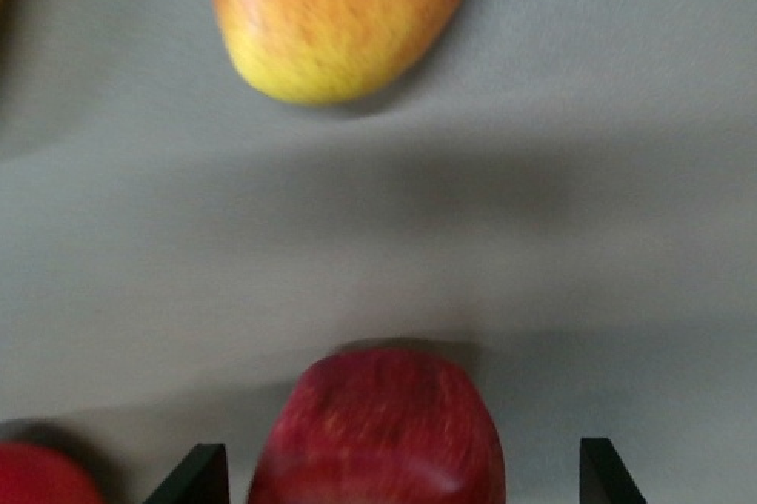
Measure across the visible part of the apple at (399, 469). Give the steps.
Real size ≈ 6.0 cm
Endpoints: (256, 469), (503, 469)
Size in the image = 503 - 256 = 247 px
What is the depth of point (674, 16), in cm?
14.9
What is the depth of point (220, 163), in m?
0.16
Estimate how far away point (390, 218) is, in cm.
16.6
